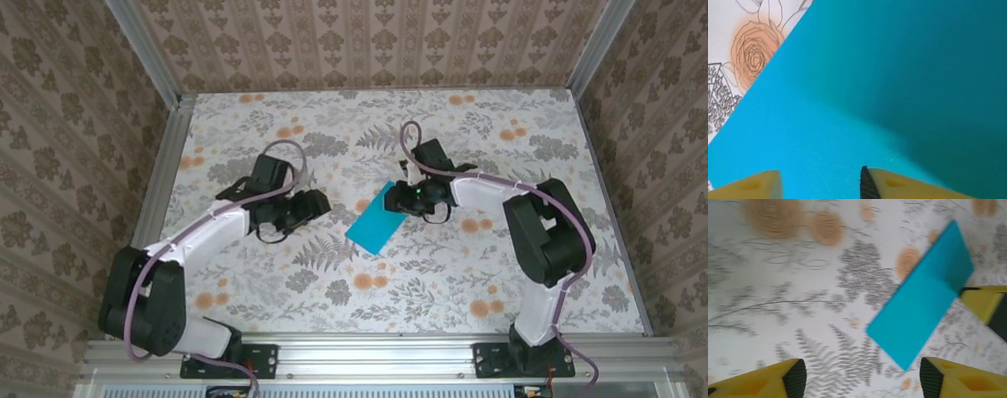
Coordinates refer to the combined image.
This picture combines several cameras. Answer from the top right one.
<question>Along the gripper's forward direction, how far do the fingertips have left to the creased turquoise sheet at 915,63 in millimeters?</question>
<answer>23</answer>
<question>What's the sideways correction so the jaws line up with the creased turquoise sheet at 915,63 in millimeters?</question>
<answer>right: 32</answer>
